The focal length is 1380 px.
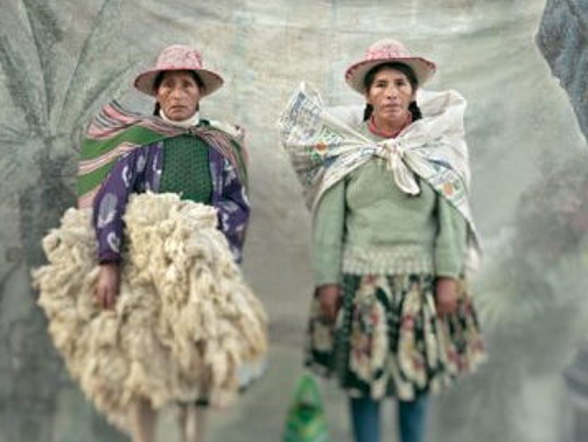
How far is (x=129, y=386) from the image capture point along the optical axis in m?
4.86

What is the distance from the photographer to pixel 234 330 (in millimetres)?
4844

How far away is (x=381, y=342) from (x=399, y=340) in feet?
0.24

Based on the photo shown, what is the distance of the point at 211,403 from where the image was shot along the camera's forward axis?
490 cm

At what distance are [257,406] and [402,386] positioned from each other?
0.59 meters

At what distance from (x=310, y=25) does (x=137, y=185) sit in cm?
106

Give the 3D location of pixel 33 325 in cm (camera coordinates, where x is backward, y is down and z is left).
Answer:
(-528, 40, 100)

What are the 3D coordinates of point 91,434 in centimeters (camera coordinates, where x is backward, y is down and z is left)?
(-514, 79, 75)

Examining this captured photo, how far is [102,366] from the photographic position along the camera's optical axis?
16.1 ft

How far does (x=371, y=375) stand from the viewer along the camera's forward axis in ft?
16.1

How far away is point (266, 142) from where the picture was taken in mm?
5552

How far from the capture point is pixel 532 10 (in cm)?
563

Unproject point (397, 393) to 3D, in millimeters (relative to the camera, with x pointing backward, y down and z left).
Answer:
(-4944, 616, -372)

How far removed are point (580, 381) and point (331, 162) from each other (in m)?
1.33

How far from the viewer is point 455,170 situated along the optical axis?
199 inches

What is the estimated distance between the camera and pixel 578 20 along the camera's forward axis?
564 centimetres

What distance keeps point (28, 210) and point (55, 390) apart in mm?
720

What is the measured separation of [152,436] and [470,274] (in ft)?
4.41
